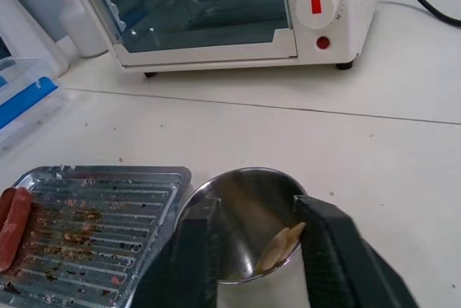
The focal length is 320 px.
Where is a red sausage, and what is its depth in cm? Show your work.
Pixel: (2, 258)
Opposite edges: (3, 227), (22, 235)
Apparent span = √((22 - 3)² + (235 - 227)²) = 21 px
Actual span ≈ 1.7 cm
Distance = focal length × actual span / apparent span = 320 × 1.7 / 21 = 25.9 cm
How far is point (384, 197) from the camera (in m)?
0.226
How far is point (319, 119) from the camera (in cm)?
30.6
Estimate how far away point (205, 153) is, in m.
0.316
